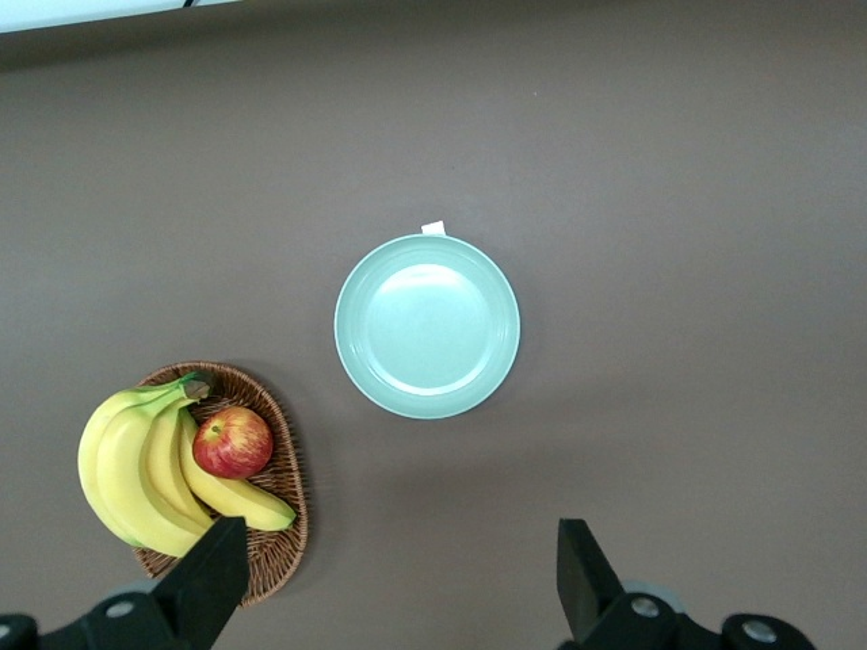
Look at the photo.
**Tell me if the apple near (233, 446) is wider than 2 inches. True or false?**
True.

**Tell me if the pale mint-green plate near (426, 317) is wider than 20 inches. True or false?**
False.

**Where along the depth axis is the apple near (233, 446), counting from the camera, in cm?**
Somewhere near 53.0 centimetres.

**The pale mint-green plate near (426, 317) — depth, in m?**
Estimated at 0.577 metres.

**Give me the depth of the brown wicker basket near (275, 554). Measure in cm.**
The camera is 59.1 centimetres from the brown wicker basket near (275, 554).

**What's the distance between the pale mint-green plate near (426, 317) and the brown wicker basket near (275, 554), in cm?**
It's about 31.8 centimetres.

